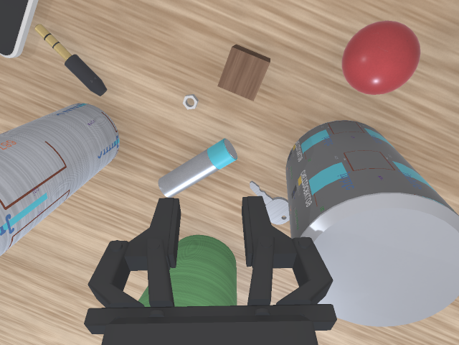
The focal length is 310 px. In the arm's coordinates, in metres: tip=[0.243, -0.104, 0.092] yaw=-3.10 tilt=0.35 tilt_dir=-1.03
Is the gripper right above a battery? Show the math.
Battery: pixel (198, 168)
Where the gripper would land: (234, 137)
Gap right in the image: about -0.025 m
Gap up in the image: about -0.019 m
Image right, in the arm's axes = (cos(yaw), sin(yaw)) = (cos(-3.10), sin(-3.10)) = (-0.999, -0.042)
Image up, in the arm's axes = (-sin(yaw), cos(yaw)) = (0.042, -0.999)
Move = gap right * image right + gap up * image up = -0.025 * (-0.999, -0.042) + (-0.019) * (0.042, -0.999) = (0.024, 0.020) m
Target = tip + move = (0.243, -0.104) + (0.024, 0.020) = (0.267, -0.084) m
Length of the move = sqrt(0.024^2 + 0.020^2) = 0.031 m
Lined up (within 0.02 m)? 0.031 >= 0.02, so no
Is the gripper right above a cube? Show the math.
Cube: pixel (244, 72)
Where the gripper would land: (234, 137)
Gap right in the image: about 0.009 m
Gap up in the image: about 0.051 m
Image right, in the arm's axes = (cos(yaw), sin(yaw)) = (cos(-3.10), sin(-3.10)) = (-0.999, -0.042)
Image up, in the arm's axes = (-sin(yaw), cos(yaw)) = (0.042, -0.999)
Move = gap right * image right + gap up * image up = 0.009 * (-0.999, -0.042) + 0.051 * (0.042, -0.999) = (-0.007, -0.051) m
Target = tip + move = (0.243, -0.104) + (-0.007, -0.051) = (0.236, -0.155) m
Length of the move = sqrt((-0.007)^2 + (-0.051)^2) = 0.051 m
Lined up (within 0.02 m)? 0.051 >= 0.02, so no
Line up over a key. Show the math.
Key: pixel (273, 205)
Where the gripper would land: (234, 137)
Gap right in the image: about 0.033 m
Gap up in the image: about -0.056 m
Image right, in the arm's axes = (cos(yaw), sin(yaw)) = (cos(-3.10), sin(-3.10)) = (-0.999, -0.042)
Image up, in the arm's axes = (-sin(yaw), cos(yaw)) = (0.042, -0.999)
Move = gap right * image right + gap up * image up = 0.033 * (-0.999, -0.042) + (-0.056) * (0.042, -0.999) = (-0.035, 0.055) m
Target = tip + move = (0.243, -0.104) + (-0.035, 0.055) = (0.208, -0.049) m
Length of the move = sqrt((-0.035)^2 + 0.055^2) = 0.065 m
Lined up before the move (within 0.02 m)? 0.065 >= 0.02, so no
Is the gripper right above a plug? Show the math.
Plug: pixel (74, 63)
Where the gripper would land: (234, 137)
Gap right in the image: about -0.113 m
Gap up in the image: about 0.054 m
Image right, in the arm's axes = (cos(yaw), sin(yaw)) = (cos(-3.10), sin(-3.10)) = (-0.999, -0.042)
Image up, in the arm's axes = (-sin(yaw), cos(yaw)) = (0.042, -0.999)
Move = gap right * image right + gap up * image up = -0.113 * (-0.999, -0.042) + 0.054 * (0.042, -0.999) = (0.115, -0.049) m
Target = tip + move = (0.243, -0.104) + (0.115, -0.049) = (0.358, -0.153) m
Length of the move = sqrt(0.115^2 + (-0.049)^2) = 0.125 m
Lined up (within 0.02 m)? 0.125 >= 0.02, so no
